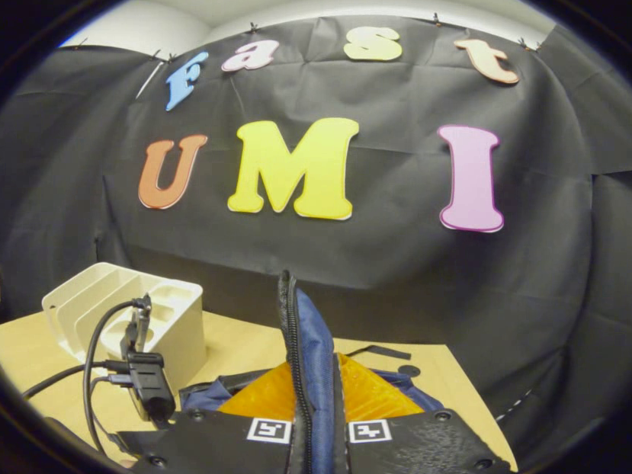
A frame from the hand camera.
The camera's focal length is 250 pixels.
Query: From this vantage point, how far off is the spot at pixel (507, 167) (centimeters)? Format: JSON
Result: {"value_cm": 46.7}
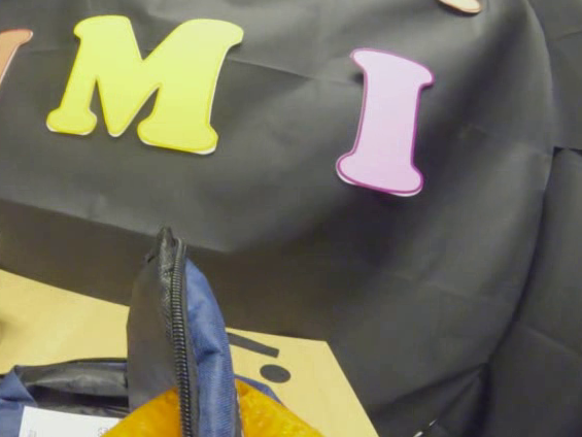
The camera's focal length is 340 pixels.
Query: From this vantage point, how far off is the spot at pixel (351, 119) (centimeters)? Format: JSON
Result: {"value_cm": 58.0}
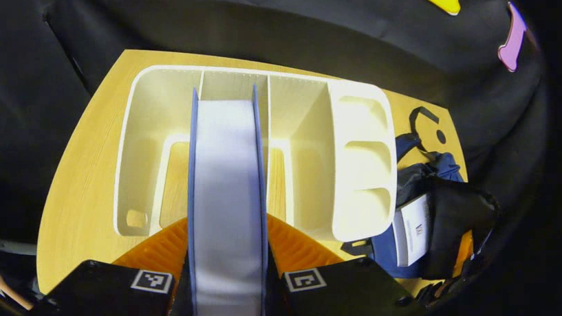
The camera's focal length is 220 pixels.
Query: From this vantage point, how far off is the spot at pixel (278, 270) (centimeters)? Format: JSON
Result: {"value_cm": 8.9}
